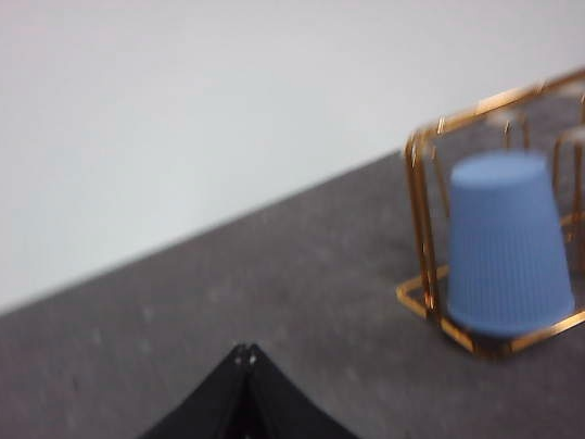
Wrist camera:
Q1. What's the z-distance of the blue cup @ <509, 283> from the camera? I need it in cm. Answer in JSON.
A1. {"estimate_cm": 33}

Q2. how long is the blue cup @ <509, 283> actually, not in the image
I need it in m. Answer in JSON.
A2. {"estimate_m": 0.13}

